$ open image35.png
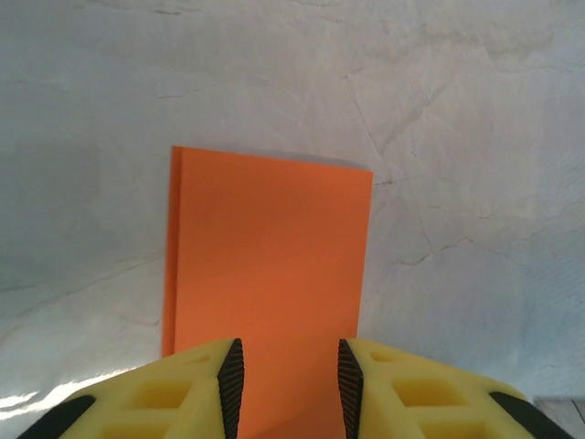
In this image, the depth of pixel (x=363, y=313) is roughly 19 centimeters.
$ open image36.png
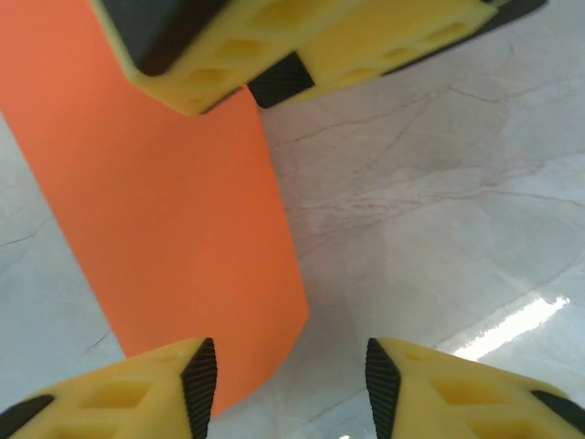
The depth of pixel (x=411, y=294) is 12 centimeters.
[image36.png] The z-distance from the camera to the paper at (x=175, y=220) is 13 centimeters.
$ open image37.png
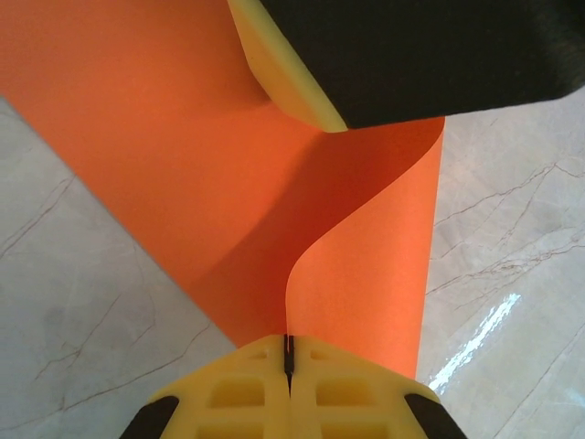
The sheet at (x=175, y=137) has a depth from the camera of 10 centimeters.
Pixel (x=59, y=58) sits 9 centimeters from the camera.
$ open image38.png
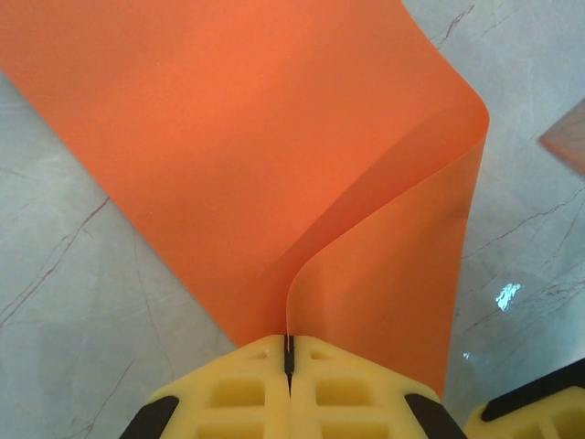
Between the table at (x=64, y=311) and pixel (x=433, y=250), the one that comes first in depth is the table at (x=64, y=311).
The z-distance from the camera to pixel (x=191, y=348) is 9 centimeters.
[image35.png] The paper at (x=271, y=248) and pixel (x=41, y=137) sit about 9 centimeters from each other.
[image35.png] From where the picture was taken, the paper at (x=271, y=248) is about 15 centimeters away.
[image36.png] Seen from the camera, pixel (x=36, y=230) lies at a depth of 14 centimeters.
